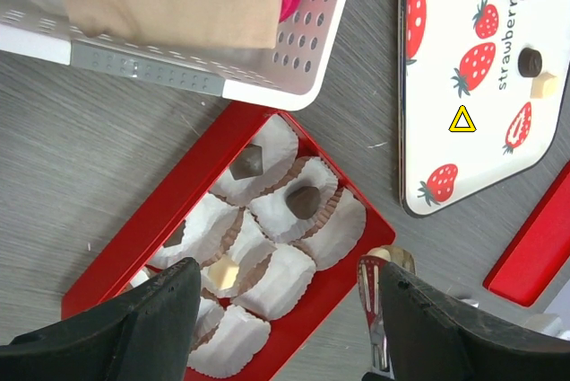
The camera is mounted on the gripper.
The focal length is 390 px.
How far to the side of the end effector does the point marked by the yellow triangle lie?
Close to 196 millimetres right.

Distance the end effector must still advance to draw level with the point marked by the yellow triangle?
292 millimetres in the pointing direction.

